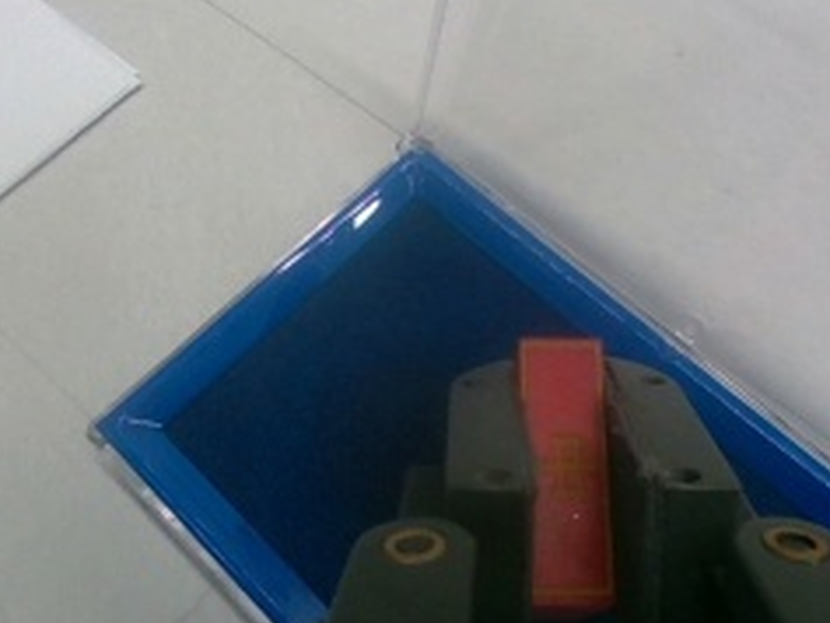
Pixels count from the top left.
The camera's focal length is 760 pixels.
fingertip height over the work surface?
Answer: 3.8 cm
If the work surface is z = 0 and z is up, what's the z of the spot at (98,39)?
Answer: 0.0 cm
